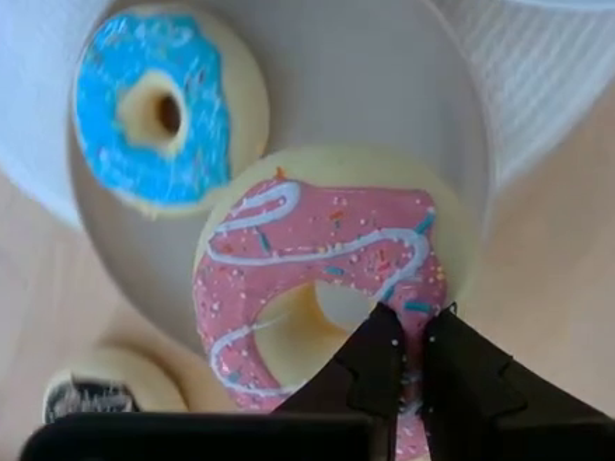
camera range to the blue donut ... 7.7 inches
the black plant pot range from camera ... no black plant pot in view
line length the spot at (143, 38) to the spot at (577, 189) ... 7.0 inches
